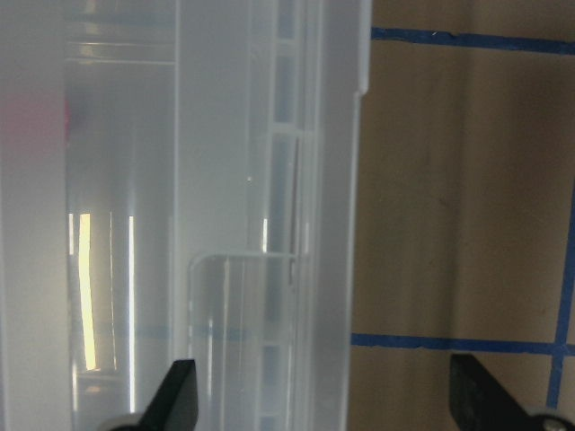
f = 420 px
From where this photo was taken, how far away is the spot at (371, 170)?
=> ~32.1 cm
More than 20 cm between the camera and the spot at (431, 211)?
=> Yes
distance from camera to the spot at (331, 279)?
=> ~14.6 cm
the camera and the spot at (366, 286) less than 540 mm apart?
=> Yes
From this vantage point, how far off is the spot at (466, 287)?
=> ~33.4 cm
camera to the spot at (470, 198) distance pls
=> ~32.5 cm
